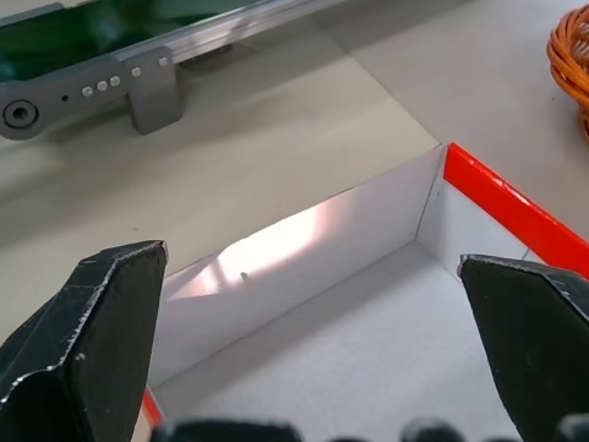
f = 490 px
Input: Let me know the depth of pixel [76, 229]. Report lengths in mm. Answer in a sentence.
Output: The camera depth at pixel [76, 229] is 332 mm.
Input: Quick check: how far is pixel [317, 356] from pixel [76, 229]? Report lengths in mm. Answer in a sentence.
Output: distance from pixel [317, 356] to pixel [76, 229] is roughly 190 mm
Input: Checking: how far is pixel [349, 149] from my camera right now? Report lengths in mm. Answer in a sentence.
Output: Pixel [349, 149] sits 397 mm from the camera.
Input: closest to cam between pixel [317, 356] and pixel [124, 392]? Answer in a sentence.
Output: Comparing pixel [317, 356] and pixel [124, 392], the smaller distance from the camera belongs to pixel [124, 392].
